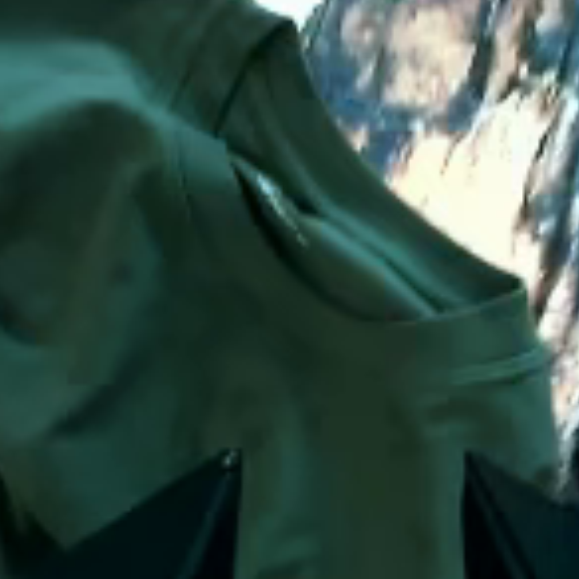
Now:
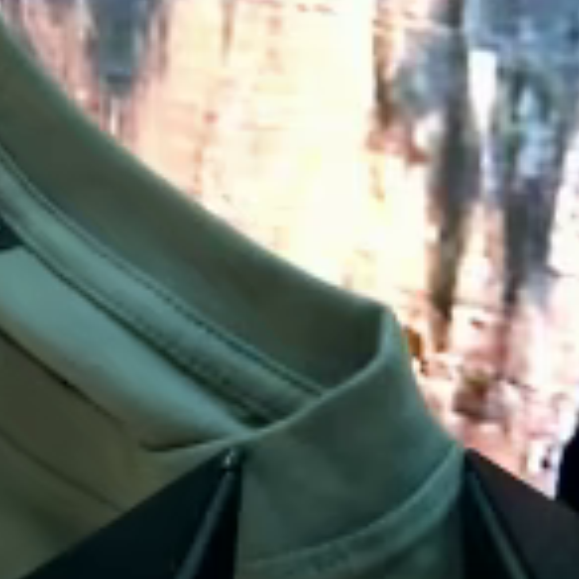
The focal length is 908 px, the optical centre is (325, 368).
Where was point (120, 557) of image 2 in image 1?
on the gripper
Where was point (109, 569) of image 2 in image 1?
on the gripper
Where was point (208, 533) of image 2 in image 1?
on the gripper
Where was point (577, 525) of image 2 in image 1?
on the gripper
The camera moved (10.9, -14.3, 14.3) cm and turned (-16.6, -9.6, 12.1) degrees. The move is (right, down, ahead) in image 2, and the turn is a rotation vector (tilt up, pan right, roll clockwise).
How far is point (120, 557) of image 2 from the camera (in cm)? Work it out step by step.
Same point in image 1: it moves with the camera, so can't triangulate
Depth ≈ 11.8 cm
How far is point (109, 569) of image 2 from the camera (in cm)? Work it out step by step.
Same point in image 1: it moves with the camera, so can't triangulate
Depth ≈ 11.5 cm
